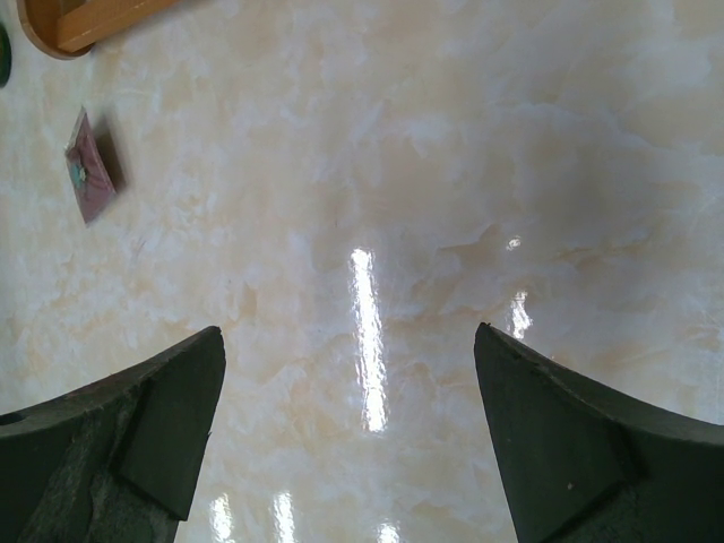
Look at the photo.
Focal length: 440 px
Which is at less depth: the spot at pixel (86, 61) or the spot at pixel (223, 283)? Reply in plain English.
Depth-wise, of the spot at pixel (86, 61) and the spot at pixel (223, 283), the nearer is the spot at pixel (223, 283).
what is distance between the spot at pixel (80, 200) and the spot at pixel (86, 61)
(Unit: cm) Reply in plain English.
The 3D distance between the spot at pixel (80, 200) and the spot at pixel (86, 61) comes to 10.3 cm.
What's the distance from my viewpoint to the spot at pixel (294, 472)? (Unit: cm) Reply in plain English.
Relative to the camera, the spot at pixel (294, 472) sits at a depth of 25.9 cm.
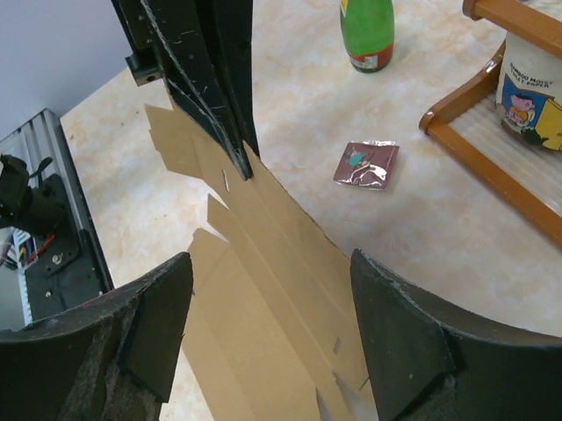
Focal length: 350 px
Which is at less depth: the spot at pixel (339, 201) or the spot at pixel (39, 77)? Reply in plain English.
Depth-wise, of the spot at pixel (339, 201) and the spot at pixel (39, 77), the nearer is the spot at pixel (339, 201).
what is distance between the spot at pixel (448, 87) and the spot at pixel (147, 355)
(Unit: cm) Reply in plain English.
The 3D distance between the spot at pixel (448, 87) and the spot at pixel (147, 355) comes to 48.2 cm.
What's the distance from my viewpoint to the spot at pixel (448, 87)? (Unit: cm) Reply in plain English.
Relative to the camera, the spot at pixel (448, 87) sits at a depth of 44.7 cm.
